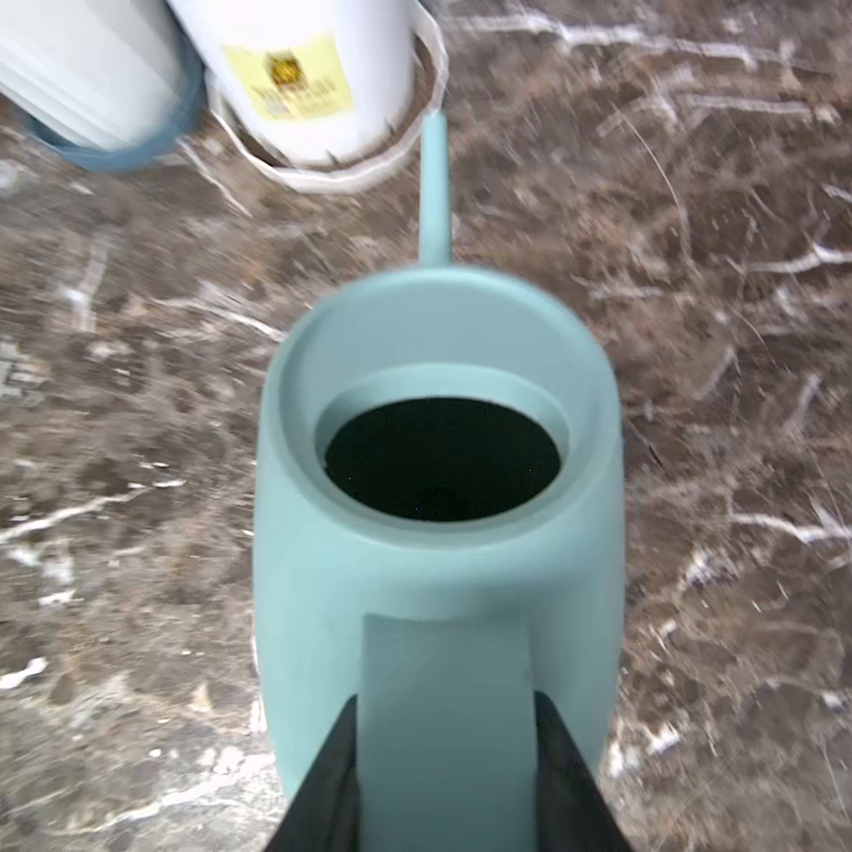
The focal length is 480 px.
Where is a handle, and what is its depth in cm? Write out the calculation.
Position in the image: (445, 747)
Opposite edges: (356, 733), (536, 733)
Size in the image = 536 − 356 = 180 px
Actual size ≈ 2.6 cm
Distance from the camera = focal length × actual size ÷ size in the image = 480 × 2.6 ÷ 180 = 6.9 cm
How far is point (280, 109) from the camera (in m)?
0.29
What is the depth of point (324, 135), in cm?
31.1
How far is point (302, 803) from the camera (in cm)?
6.5
